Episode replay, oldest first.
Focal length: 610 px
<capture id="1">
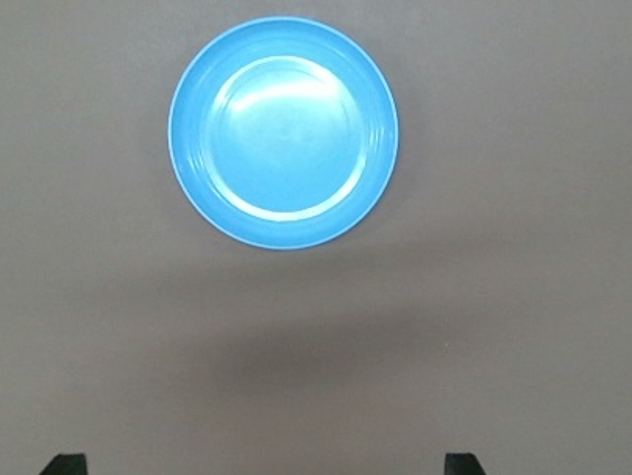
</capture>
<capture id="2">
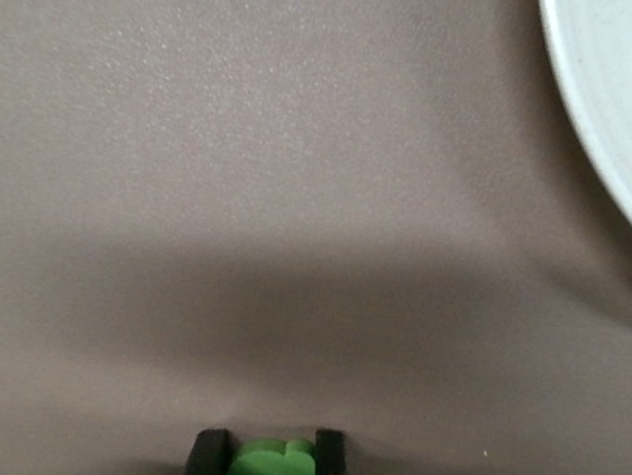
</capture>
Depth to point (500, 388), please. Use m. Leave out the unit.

0.157

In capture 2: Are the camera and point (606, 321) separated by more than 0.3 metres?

no

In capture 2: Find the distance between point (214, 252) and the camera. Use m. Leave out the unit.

0.152

